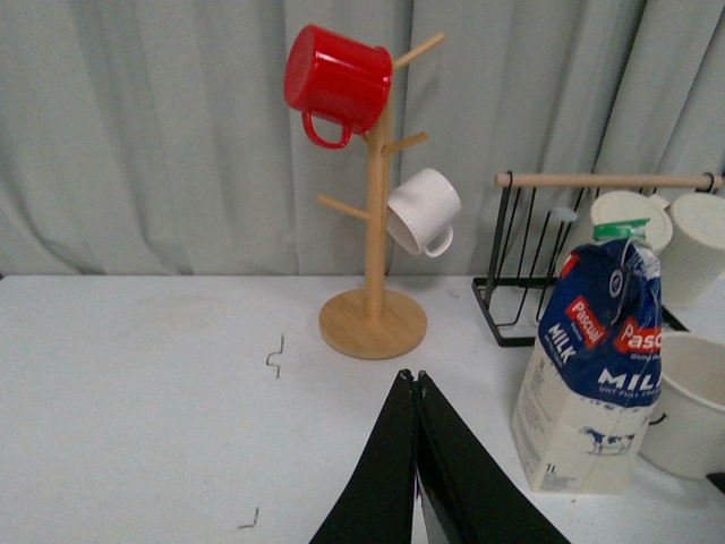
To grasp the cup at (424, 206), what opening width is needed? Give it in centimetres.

8.7 centimetres

